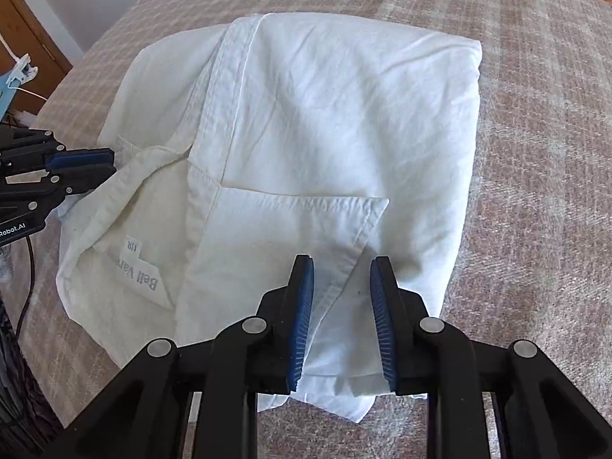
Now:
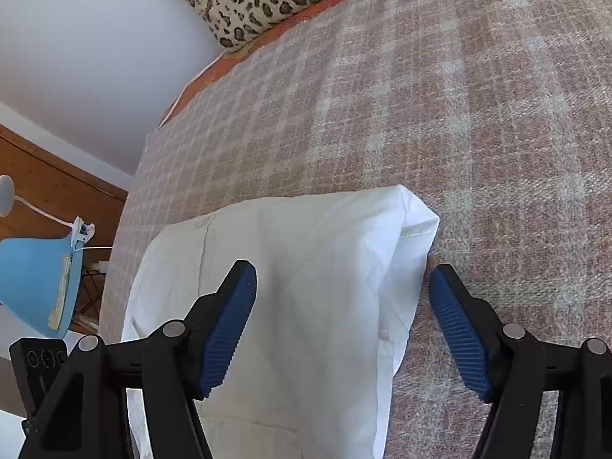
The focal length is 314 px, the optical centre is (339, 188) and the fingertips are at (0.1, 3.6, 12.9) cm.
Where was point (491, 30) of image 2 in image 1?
[522, 19]
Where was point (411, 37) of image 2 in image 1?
out of view
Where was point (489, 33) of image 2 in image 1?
[520, 19]
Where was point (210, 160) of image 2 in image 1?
[242, 13]
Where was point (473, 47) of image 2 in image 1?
[508, 21]
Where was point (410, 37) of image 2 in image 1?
out of view
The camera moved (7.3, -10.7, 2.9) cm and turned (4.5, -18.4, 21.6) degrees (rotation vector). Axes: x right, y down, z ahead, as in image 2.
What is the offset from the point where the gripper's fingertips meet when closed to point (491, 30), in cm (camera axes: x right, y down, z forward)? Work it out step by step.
In image 1: (522, 19)
Lens distortion: too large to triangulate
Depth ≈ 14.5 cm
Right of the camera ≈ 8.6 cm
Down from the camera ≈ -8.9 cm
From the fingertips = (right, down, depth) - fingertips = (8.6, -8.9, 14.5) - (0.1, 3.6, 12.9) = (8.5, -12.5, 1.6) cm
Between the fingers? no
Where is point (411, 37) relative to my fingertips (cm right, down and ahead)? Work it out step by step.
In image 1: out of view, so can't triangulate
Depth ≈ 18.9 cm
Right of the camera ≈ 4.9 cm
Down from the camera ≈ -10.2 cm
From the fingertips = (right, down, depth) - fingertips = (4.9, -10.2, 18.9) - (0.1, 3.6, 12.9) = (4.8, -13.8, 6.0) cm
Between the fingers? no
